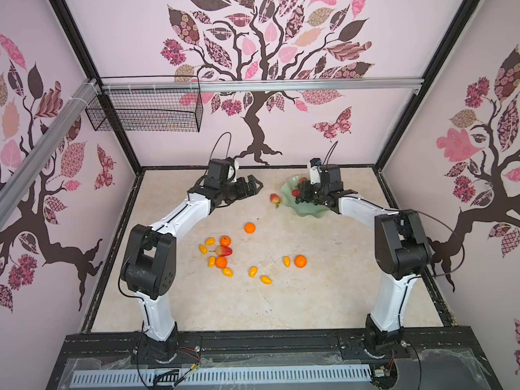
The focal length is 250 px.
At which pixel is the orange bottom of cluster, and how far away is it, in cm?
(221, 262), 90.6 cm
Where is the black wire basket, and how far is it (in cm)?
(143, 104), 95.8 cm
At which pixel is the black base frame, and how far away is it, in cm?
(426, 358), 74.0 cm
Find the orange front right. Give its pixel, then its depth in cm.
(300, 260), 91.3 cm
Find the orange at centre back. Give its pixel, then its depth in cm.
(250, 227), 99.4 cm
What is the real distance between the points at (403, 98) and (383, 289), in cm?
80.0
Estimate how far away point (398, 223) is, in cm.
58.0
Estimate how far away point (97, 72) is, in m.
0.890
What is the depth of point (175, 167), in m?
1.255
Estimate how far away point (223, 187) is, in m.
0.772
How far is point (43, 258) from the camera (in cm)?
69.9
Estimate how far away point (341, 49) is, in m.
0.868
